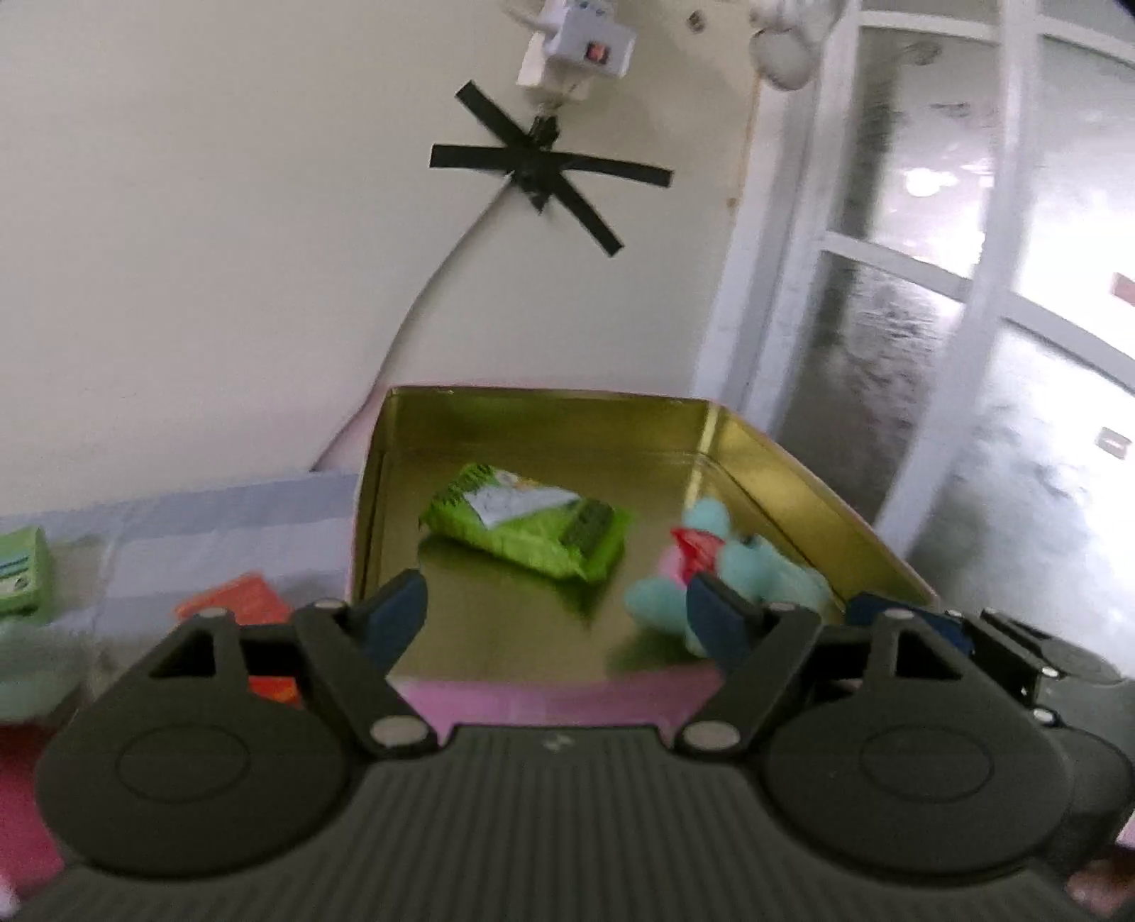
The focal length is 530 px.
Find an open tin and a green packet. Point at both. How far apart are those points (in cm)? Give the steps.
Open tin: pixel (816, 490), depth ≈ 35.5 cm
Green packet: pixel (529, 532), depth ≈ 32.6 cm
Gap across the image ≈ 20.9 cm
Depth gap = 35.5 - 32.6 = 2.9 cm
Total distance = sqrt(gap across the image^2 + depth gap^2) = sqrt(20.9^2 + 2.9^2) = 21.1 cm
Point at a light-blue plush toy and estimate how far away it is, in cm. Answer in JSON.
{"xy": [753, 561], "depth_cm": 25.5}
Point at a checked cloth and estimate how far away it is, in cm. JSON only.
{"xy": [213, 518], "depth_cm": 31.7}
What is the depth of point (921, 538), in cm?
42.0
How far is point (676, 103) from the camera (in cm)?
43.5
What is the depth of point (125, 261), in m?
0.257
